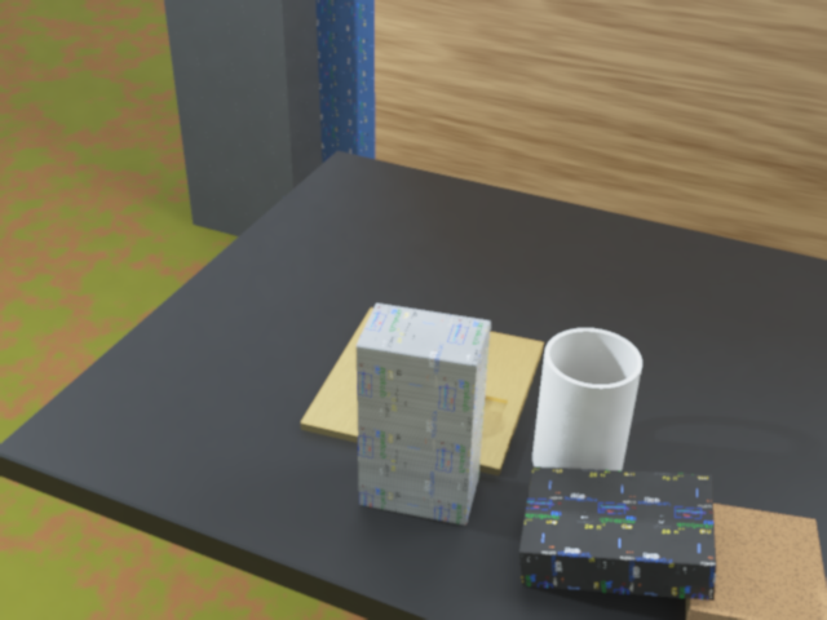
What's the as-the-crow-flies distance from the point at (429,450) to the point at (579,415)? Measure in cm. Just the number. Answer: 12
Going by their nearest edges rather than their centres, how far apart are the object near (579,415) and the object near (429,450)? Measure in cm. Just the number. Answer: 5
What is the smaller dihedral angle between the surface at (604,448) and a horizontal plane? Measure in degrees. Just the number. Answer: 90
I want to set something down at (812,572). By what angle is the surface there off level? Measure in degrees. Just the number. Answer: 0
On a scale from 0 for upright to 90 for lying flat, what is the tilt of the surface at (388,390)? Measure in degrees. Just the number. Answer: 0
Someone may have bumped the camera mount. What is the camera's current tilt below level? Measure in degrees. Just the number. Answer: 36
